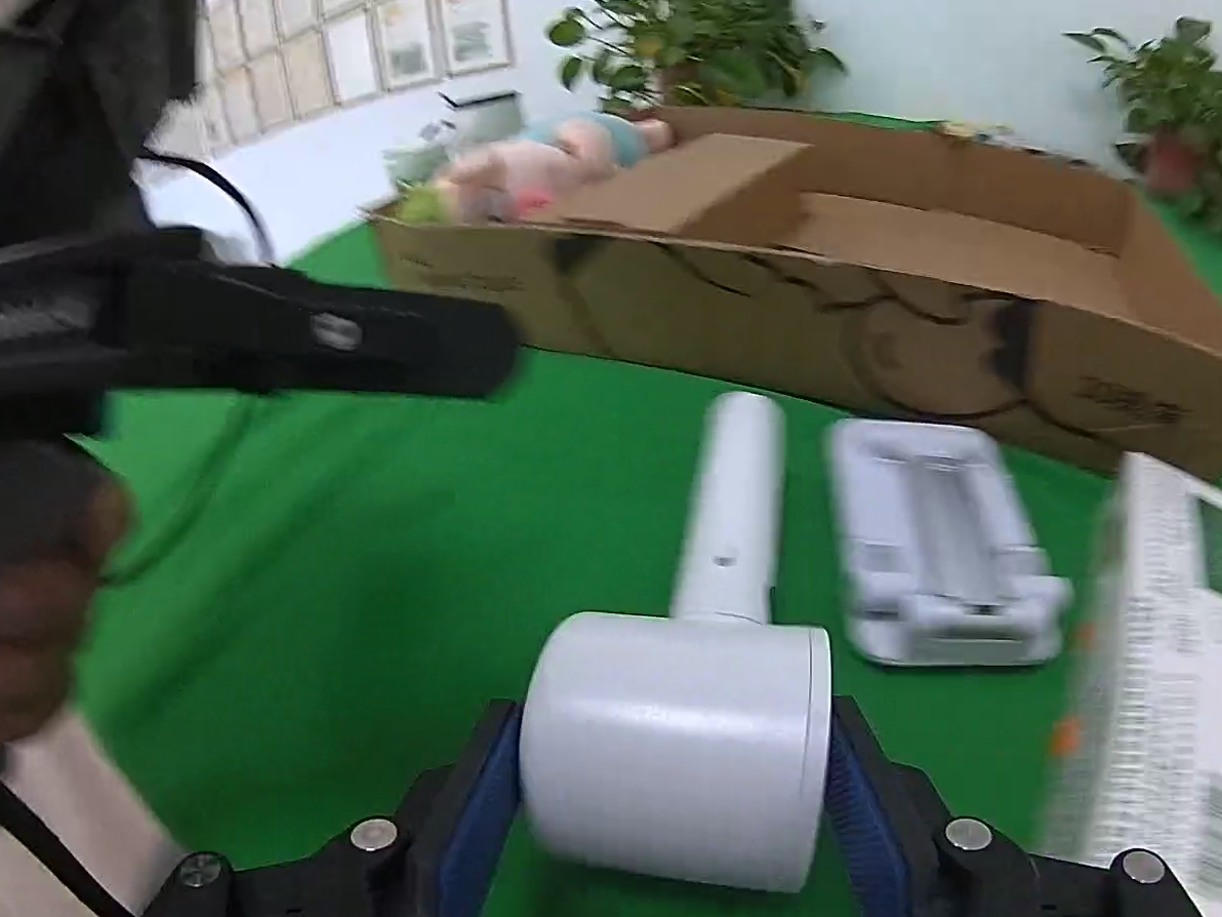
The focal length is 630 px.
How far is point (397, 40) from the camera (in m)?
1.397
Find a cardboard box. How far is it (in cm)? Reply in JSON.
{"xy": [1109, 354], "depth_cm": 18.5}
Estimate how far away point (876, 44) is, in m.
1.021
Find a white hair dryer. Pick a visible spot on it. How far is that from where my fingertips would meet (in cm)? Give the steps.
Where the fingertips would meet: pixel (672, 723), depth: about 12.9 cm
White hair dryer: pixel (670, 743), depth: about 10.1 cm
Ahead = object depth - fingertip depth = 10.1 - 12.9 = -2.8 cm
Right of the fingertips: about -0.1 cm
Down from the fingertips: about -0.5 cm
Straight-line distance = sqrt(ahead^2 + right^2 + down^2) = sqrt((-2.8)^2 + (-0.1)^2 + (-0.5)^2) = 2.8 cm
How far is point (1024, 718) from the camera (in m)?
0.153
